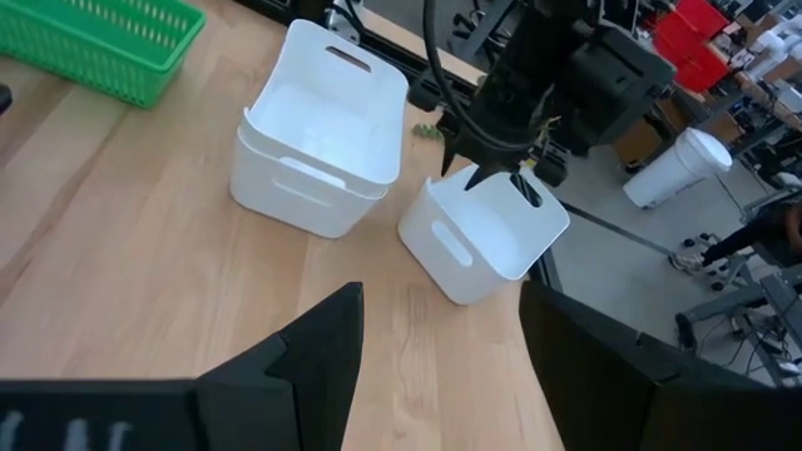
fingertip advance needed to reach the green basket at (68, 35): 25.6 centimeters.
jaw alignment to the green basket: 27.7 centimeters to the left, 8.6 centimeters up.
